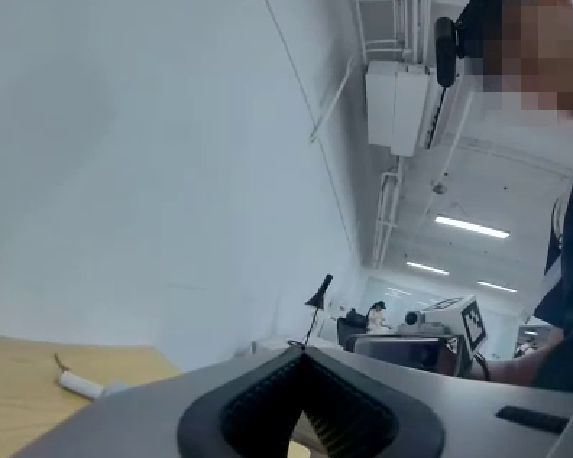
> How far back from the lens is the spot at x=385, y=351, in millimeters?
~193 millimeters
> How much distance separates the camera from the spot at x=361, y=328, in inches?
~96.9 inches
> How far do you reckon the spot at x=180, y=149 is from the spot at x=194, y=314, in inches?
~24.5 inches
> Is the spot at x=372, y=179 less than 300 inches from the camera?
yes
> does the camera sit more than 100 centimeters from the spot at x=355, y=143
yes
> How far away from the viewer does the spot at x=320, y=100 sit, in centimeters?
~138.2 centimeters
